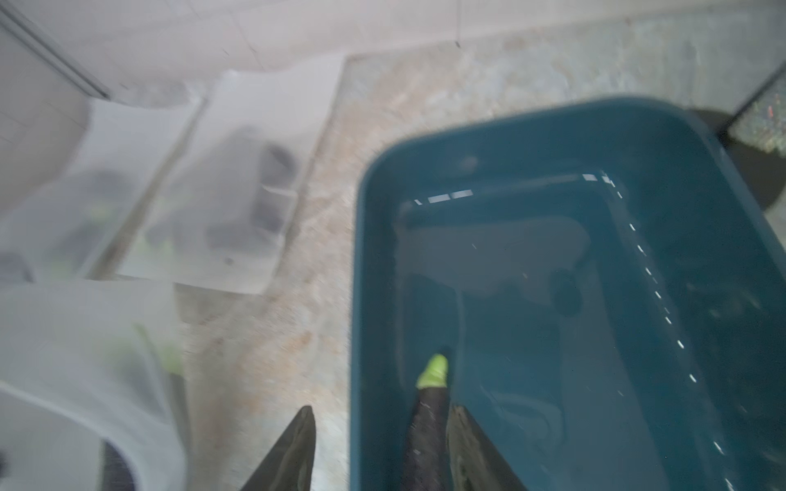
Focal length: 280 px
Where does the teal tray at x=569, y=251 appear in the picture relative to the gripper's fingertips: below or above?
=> above
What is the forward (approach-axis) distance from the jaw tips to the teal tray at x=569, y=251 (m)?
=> 0.160
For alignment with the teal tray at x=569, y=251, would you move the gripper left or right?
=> right
